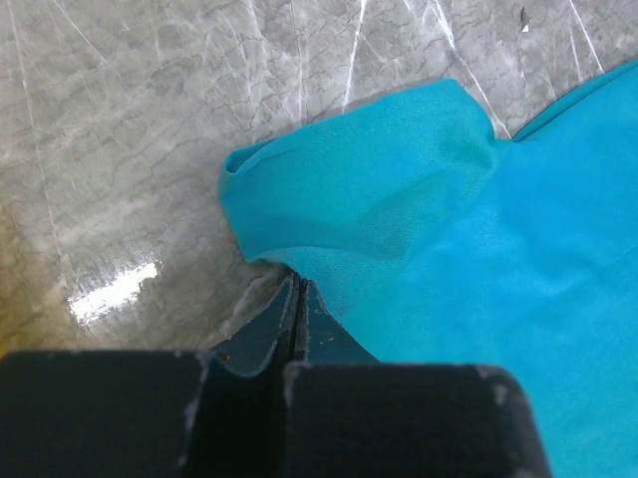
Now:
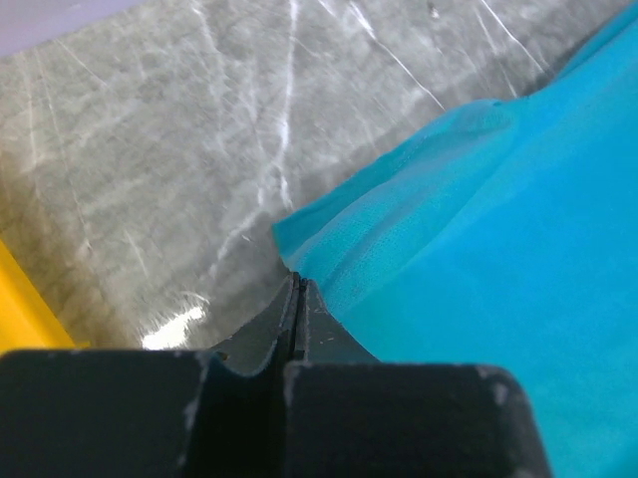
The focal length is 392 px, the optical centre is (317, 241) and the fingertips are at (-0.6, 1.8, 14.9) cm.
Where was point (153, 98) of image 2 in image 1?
[170, 90]
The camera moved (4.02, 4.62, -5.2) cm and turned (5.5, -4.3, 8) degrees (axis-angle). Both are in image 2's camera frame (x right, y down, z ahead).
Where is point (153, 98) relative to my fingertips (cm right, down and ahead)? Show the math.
Match in image 1: (170, 90)
Lens distortion: small
Without the rotation = (170, 90) rotated by (-5.5, 4.3, -8) degrees = (190, 153)
Shift in y = 153 - 98 = 55 px
Pixels from centre = 153 - 241 = -88 px
Depth = (focal length × move down - pixels from centre × move ahead) / shift = (392 × 4.62 - (-88) × (-5.2)) / 55 = (1811.04 - 457.6) / 55 = 1353.44 / 55 = 24.6 cm
Right of the camera ≈ -10.4 cm
Down from the camera ≈ -9.1 cm
From the fingertips = (right, down, depth) - fingertips = (-10.4, -9.1, 24.6) - (-0.6, 1.8, 14.9) = (-9.8, -10.9, 9.7) cm
If I closed now, would that point be between the fingertips? no
